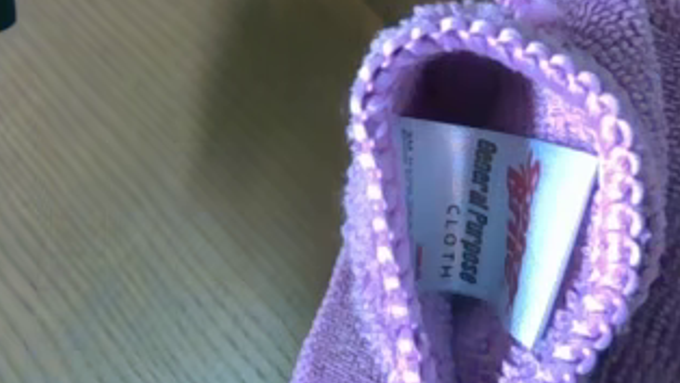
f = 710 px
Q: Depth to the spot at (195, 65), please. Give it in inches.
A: 8.8
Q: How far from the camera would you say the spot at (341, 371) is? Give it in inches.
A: 6.8
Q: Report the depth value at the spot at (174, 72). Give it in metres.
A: 0.228
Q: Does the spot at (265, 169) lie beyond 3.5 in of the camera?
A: yes
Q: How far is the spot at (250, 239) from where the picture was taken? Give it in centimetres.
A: 20.1
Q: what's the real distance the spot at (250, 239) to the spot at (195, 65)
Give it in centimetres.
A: 6.0
